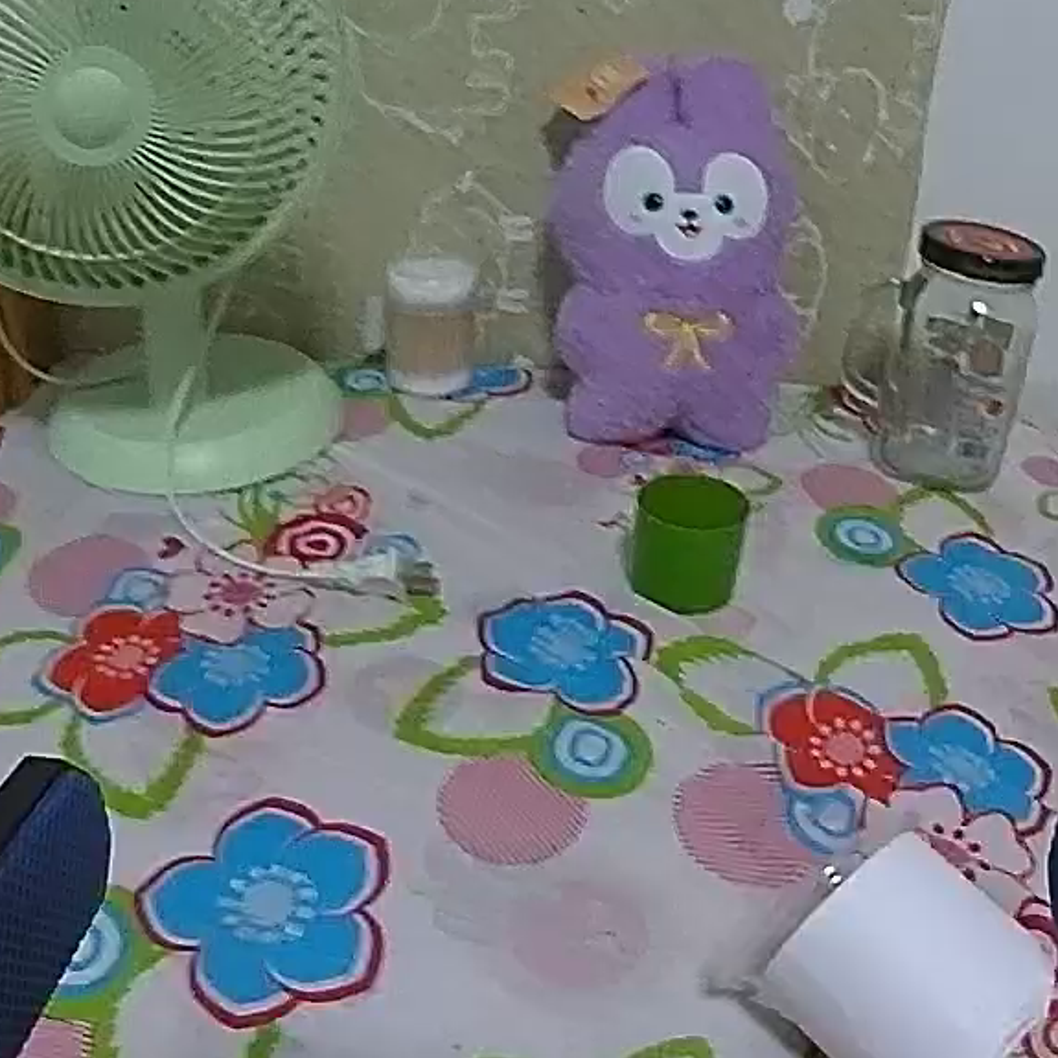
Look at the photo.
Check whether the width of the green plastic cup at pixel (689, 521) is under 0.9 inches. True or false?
false
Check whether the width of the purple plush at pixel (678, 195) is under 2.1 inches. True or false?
false
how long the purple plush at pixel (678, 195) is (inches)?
about 8.6 inches
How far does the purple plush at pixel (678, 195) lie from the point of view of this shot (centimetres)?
about 61.6 centimetres
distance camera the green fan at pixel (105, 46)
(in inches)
about 16.6 inches
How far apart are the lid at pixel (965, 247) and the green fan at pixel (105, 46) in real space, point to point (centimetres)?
about 43.7 centimetres
